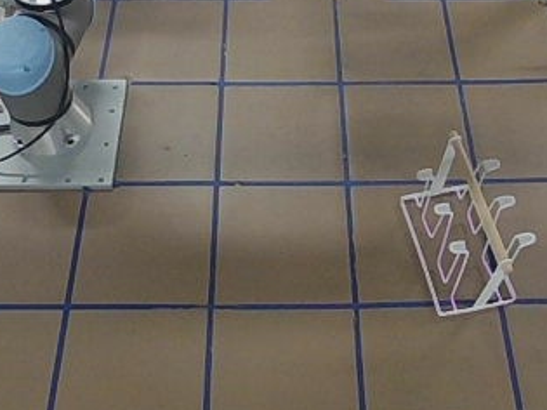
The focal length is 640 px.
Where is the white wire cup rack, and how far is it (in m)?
(454, 221), 1.140 m
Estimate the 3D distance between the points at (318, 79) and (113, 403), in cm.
73.1
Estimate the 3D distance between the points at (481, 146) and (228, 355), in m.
0.617
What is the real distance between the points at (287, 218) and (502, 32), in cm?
64.3
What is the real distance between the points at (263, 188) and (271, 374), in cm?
34.5
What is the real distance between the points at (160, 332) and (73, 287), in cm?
17.5
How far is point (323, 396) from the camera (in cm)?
99.1
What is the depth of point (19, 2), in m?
1.073
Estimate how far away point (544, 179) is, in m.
1.180
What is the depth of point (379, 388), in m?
0.997
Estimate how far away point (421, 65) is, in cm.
131.8
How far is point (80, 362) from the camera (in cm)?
101.9
